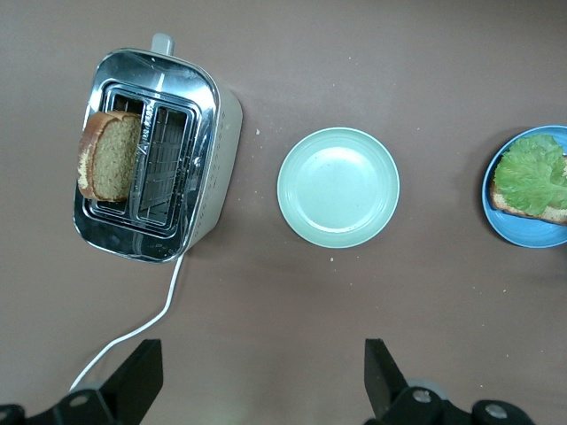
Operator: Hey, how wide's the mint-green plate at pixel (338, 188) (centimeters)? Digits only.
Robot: 20.1
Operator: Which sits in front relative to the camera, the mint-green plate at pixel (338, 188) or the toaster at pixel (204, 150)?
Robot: toaster
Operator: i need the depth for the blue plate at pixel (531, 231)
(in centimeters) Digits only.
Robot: 57.3
